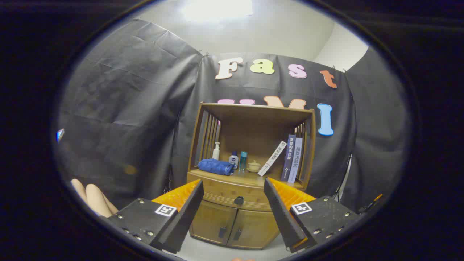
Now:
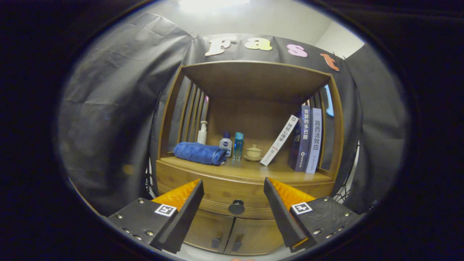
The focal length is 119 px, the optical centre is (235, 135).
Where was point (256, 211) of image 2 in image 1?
[253, 204]
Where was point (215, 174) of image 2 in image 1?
[226, 180]
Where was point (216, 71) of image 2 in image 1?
[227, 109]
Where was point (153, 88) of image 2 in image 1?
[173, 110]
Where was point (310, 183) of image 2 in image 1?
hidden
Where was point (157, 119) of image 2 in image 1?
[178, 137]
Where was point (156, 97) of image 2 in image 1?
[176, 118]
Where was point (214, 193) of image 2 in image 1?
[225, 192]
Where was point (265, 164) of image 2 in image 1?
[261, 175]
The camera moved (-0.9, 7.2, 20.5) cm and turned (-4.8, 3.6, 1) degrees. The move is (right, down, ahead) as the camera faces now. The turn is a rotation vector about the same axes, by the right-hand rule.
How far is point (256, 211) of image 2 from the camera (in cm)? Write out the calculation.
In image 1: (253, 204)
Lens distortion: too large to triangulate
Estimated depth ≈ 24.8 cm
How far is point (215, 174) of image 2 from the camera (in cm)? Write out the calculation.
In image 1: (226, 180)
Lens distortion: too large to triangulate
Estimated depth ≈ 29.5 cm
